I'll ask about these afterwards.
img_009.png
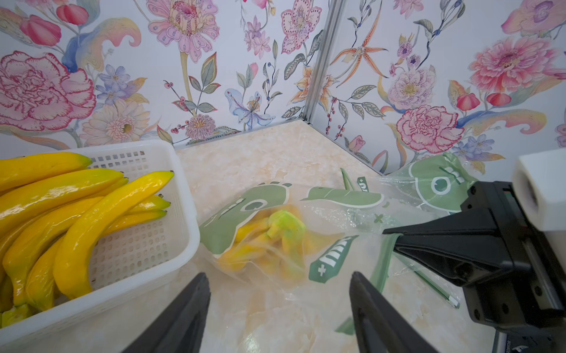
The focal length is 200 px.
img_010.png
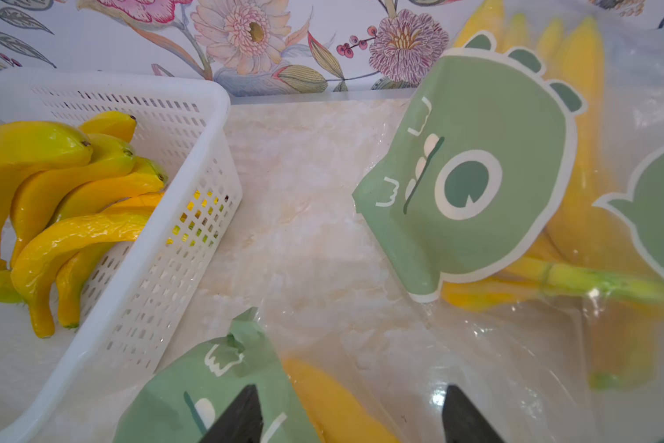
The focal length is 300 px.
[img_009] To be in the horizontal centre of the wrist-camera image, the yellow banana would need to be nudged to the right.
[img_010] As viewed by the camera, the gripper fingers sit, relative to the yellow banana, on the right.
